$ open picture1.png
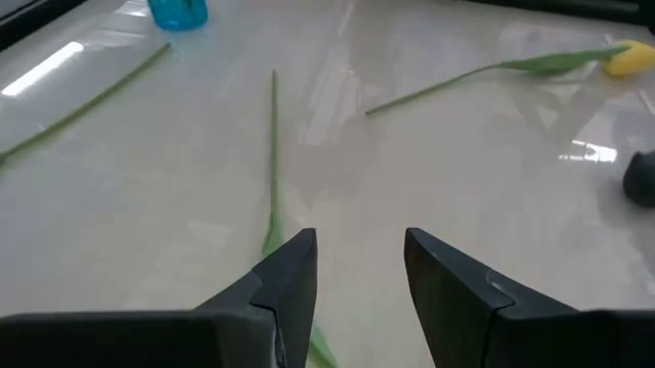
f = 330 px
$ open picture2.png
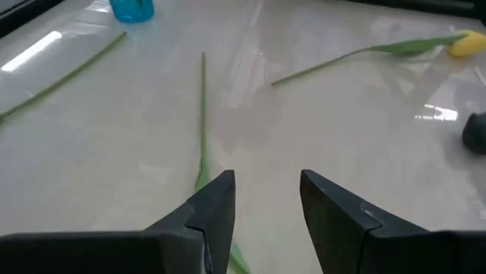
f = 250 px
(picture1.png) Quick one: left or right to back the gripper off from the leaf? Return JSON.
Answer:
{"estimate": "left"}
